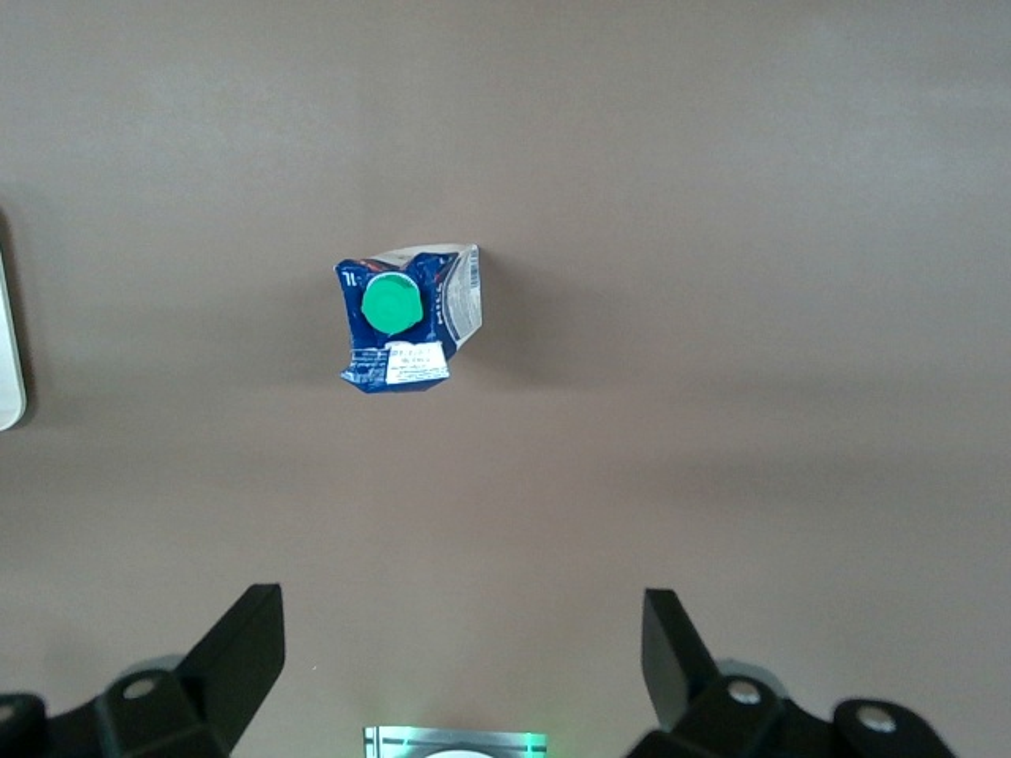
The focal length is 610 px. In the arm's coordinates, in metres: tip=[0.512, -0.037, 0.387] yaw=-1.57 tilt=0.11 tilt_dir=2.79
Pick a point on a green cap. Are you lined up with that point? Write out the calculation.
Green cap: at (390, 303)
Spot straight below the gripper: (510, 351)
Gap right in the picture ≈ -0.060 m
Gap up in the picture ≈ 0.062 m
Picture right, in the arm's axes = (cos(yaw), sin(yaw)) = (cos(-1.57), sin(-1.57)) = (0.001, -1.000)
Picture up, in the arm's axes = (-sin(yaw), cos(yaw)) = (1.000, 0.001)
Move = gap right · picture right + gap up · picture up = -0.060 · (0.001, -1.000) + 0.062 · (1.000, 0.001) = (0.062, 0.060) m
Target = tip + move = (0.512, -0.037) + (0.062, 0.060) = (0.574, 0.023) m
Distance to move = √(0.062² + 0.060²) = 0.086 m
Lined up (within 0.02 m)? 0.086 ≥ 0.02, so no
